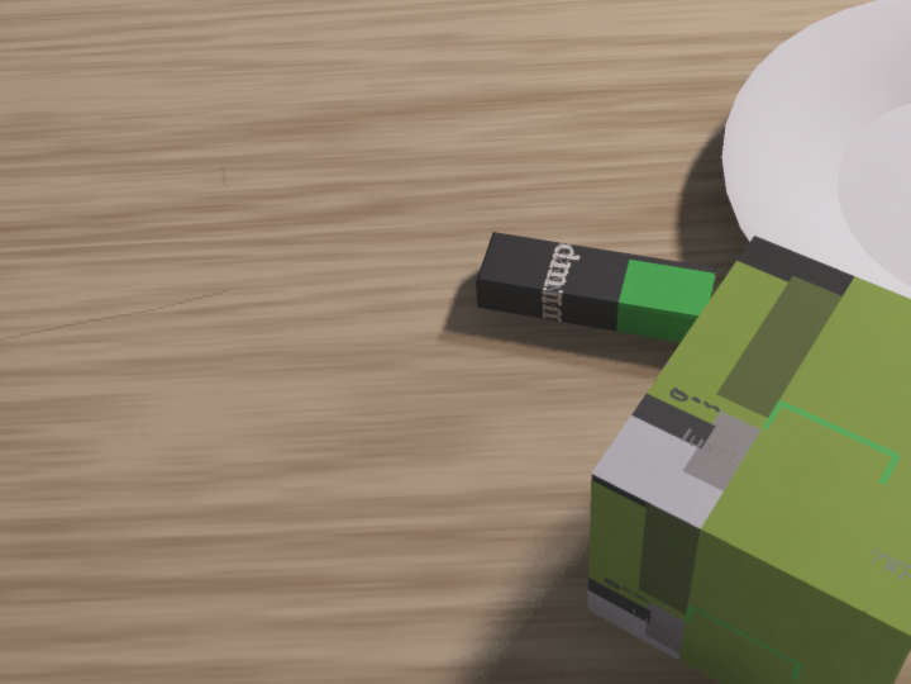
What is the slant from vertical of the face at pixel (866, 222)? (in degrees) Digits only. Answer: 90
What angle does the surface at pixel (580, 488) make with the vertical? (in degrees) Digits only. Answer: 90
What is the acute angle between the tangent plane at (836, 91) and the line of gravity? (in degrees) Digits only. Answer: 69
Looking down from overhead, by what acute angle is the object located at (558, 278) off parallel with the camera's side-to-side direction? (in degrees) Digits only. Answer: 16
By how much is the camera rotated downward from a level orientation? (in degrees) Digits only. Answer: 52
